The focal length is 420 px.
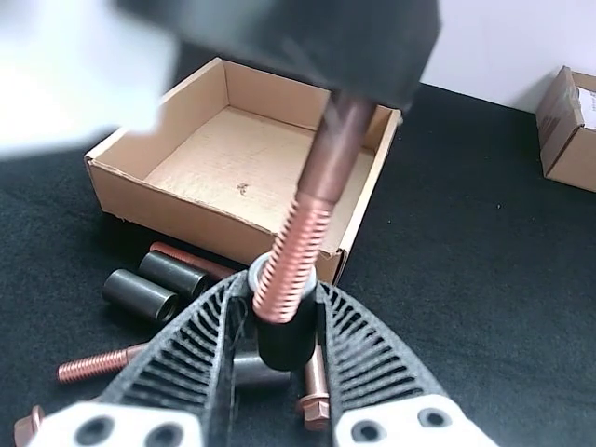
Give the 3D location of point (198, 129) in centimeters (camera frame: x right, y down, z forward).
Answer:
(-8.8, -7.5, 33.7)

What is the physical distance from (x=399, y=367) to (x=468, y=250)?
21.0 cm

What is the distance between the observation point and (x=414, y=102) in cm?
41.5

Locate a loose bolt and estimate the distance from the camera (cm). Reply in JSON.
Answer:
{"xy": [97, 362], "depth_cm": 19.3}

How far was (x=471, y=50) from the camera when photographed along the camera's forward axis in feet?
1.357

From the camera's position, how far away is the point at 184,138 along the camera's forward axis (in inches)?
12.73

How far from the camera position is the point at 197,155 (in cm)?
31.6

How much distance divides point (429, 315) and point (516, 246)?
3.76 inches

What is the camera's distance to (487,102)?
434 mm

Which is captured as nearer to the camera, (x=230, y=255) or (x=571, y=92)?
(x=230, y=255)

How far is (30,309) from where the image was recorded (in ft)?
0.708

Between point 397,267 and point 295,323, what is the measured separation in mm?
157

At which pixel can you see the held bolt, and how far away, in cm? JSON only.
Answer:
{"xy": [312, 200], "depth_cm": 9.5}

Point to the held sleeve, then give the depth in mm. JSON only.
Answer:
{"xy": [285, 345], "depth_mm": 125}

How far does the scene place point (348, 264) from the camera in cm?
26.2

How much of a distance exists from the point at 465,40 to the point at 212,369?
0.418 meters

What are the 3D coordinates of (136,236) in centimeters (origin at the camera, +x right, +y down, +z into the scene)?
(-10.5, 0.7, 25.8)

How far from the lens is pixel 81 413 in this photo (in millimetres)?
75

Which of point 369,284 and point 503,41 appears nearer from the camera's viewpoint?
point 369,284

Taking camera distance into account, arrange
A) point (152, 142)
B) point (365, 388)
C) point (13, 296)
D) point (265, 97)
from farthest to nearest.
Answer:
1. point (265, 97)
2. point (152, 142)
3. point (13, 296)
4. point (365, 388)
